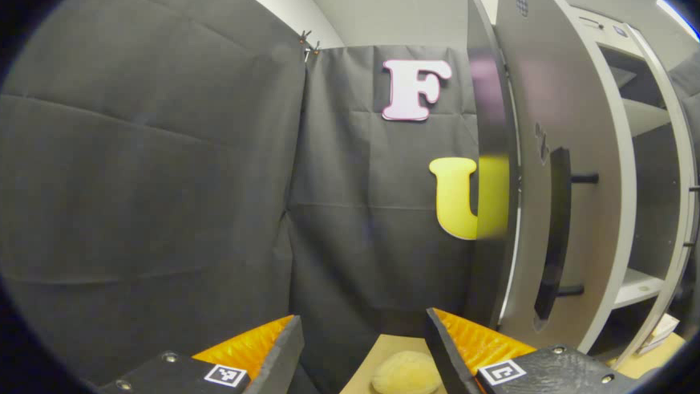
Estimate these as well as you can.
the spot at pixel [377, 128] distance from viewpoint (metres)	0.99
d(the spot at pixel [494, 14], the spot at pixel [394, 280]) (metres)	1.00
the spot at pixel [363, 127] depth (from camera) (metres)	1.00
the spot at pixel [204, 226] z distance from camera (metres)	0.65
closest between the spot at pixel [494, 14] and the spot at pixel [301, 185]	spot at pixel [494, 14]
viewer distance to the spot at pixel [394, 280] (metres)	0.91
